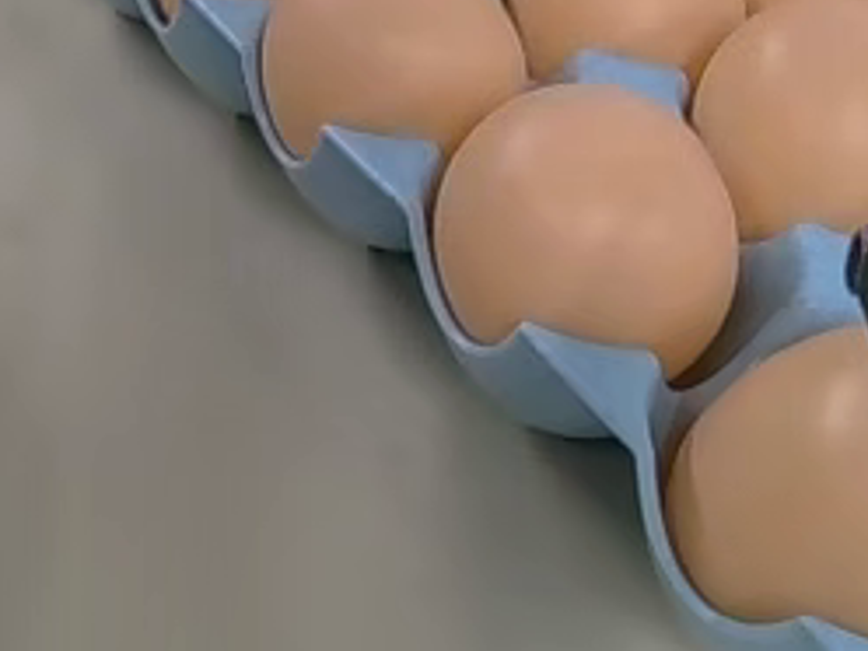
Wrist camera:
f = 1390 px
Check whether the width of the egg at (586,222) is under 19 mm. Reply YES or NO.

NO

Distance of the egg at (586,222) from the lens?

192 mm

